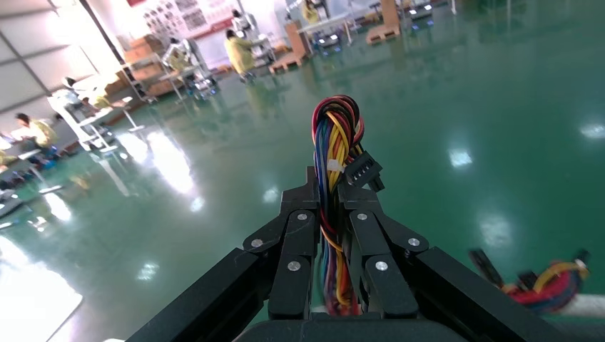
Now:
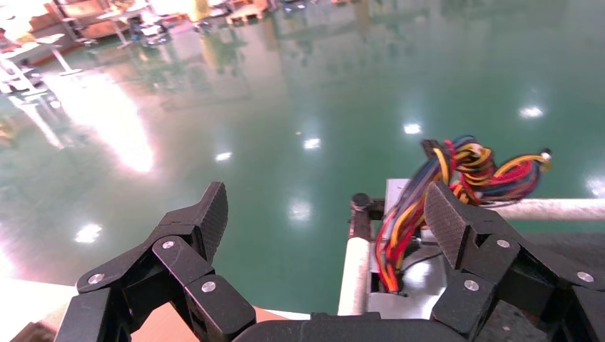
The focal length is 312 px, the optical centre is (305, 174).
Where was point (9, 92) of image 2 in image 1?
[89, 150]
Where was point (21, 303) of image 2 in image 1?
out of view
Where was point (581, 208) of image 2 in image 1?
out of view
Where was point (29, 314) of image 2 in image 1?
out of view
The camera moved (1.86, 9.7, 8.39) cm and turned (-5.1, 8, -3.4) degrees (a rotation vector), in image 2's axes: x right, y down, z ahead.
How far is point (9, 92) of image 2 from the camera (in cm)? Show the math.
In image 1: (89, 150)
Lens distortion: small
Corrected for the turn = (89, 150) rotated by (5.1, -8, 3.4) degrees = (16, 101)
Disparity in y = 101 - 92 = 9 px, too small to triangulate
Depth by eye ≈ 467.0 cm
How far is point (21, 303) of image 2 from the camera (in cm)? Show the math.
In image 1: out of view, so can't triangulate
Depth by eye ≈ 78.7 cm
